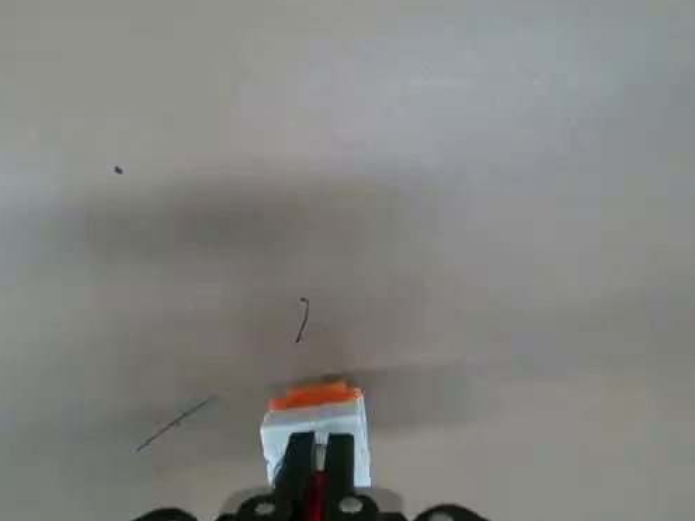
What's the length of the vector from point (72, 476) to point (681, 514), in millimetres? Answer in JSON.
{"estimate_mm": 283}

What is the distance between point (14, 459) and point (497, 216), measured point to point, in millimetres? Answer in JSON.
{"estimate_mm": 241}

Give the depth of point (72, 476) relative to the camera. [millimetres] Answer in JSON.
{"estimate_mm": 248}

